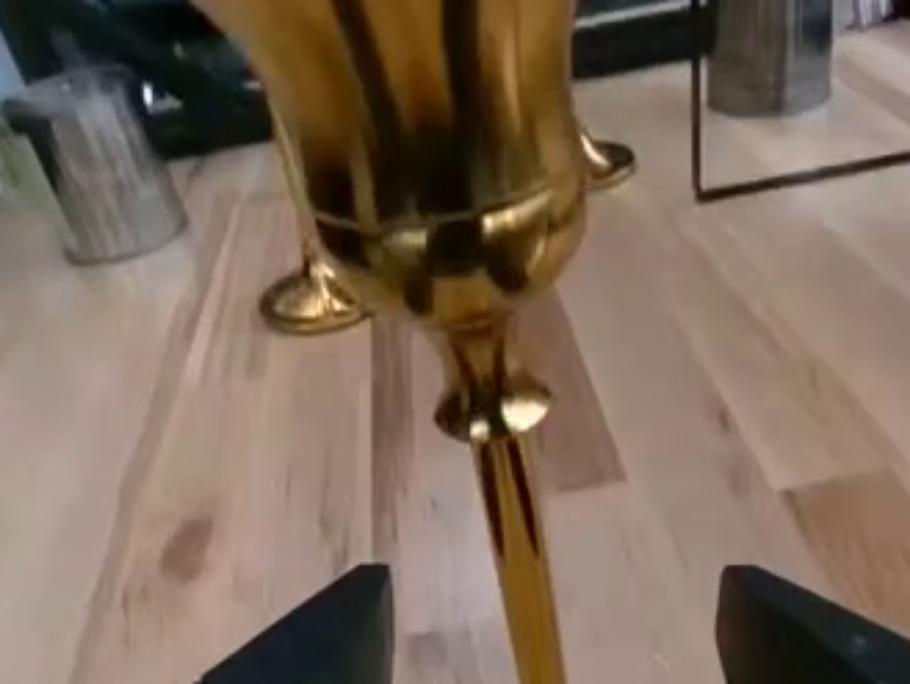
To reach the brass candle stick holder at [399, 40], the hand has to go left.
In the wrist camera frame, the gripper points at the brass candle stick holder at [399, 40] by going up.
